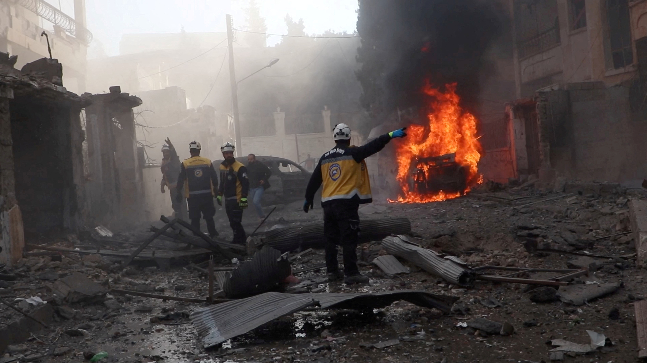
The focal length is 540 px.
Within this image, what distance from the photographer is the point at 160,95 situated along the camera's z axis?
29.0 m

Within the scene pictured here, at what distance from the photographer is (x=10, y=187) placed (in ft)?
24.1

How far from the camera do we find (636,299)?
14.6 feet

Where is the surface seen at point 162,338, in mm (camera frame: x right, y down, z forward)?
(-1333, 1301, 4453)

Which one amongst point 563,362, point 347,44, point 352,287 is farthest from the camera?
point 347,44

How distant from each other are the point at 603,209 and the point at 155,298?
293 inches

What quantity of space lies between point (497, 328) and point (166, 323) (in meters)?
2.90

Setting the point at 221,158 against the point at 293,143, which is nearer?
the point at 221,158

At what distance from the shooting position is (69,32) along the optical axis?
27.8 metres

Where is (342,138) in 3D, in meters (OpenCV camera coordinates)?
(0.22, -0.50, 6.25)

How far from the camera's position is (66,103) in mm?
9914

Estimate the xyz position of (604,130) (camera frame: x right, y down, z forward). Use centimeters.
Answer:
(844, -153, 1616)

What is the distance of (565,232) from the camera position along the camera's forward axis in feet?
25.0

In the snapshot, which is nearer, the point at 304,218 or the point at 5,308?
the point at 5,308

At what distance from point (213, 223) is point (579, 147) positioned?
11.7 m

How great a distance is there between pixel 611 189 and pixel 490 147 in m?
7.93

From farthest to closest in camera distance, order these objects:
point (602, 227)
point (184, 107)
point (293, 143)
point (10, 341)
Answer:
point (293, 143), point (184, 107), point (602, 227), point (10, 341)

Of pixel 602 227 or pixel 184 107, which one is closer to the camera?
pixel 602 227

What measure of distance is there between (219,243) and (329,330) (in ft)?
13.7

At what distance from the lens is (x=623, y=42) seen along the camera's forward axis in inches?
683

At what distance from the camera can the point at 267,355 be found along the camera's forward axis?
3805mm

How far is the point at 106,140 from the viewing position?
13.6 metres

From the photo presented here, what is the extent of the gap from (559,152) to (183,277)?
12.6m
